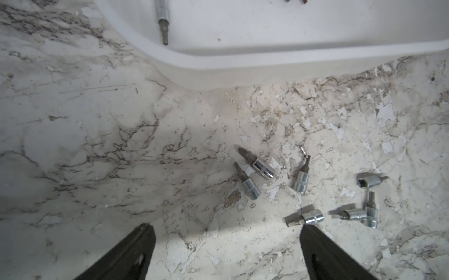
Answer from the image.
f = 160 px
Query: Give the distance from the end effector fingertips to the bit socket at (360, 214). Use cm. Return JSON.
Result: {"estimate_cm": 14.4}
